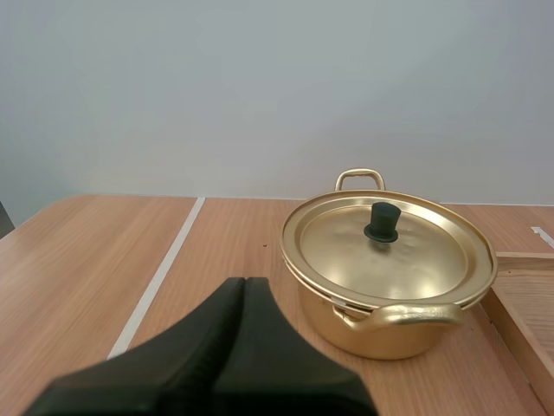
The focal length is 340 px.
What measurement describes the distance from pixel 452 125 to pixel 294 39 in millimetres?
224

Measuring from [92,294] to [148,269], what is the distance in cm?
5.7

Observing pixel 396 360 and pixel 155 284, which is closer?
pixel 396 360

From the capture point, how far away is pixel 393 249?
26.2 centimetres

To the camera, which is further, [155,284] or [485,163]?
[485,163]

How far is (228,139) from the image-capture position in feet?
1.50

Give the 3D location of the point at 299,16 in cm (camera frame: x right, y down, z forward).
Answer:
(1.9, -21.3, 37.4)

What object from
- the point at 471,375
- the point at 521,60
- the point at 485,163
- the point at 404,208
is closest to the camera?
the point at 471,375

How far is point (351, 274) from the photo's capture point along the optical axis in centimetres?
24.4

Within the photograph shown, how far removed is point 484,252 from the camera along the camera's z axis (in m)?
0.26

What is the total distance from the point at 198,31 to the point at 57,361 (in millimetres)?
358

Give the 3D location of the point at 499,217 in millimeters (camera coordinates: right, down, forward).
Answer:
(294, 14, 453)

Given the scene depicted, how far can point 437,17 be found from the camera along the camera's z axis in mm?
364

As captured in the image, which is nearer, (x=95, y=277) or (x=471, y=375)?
(x=471, y=375)

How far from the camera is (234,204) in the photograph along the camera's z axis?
0.49 m

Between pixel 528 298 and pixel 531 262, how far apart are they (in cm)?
4.9

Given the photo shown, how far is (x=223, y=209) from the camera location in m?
0.47

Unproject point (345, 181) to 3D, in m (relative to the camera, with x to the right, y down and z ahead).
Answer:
(0.088, -0.036, 0.478)

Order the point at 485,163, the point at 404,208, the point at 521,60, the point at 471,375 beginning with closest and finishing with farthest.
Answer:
1. the point at 471,375
2. the point at 404,208
3. the point at 521,60
4. the point at 485,163

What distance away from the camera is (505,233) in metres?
0.42

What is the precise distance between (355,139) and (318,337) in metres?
0.27

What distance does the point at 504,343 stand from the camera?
274 mm

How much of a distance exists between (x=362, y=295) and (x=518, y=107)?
35.0cm
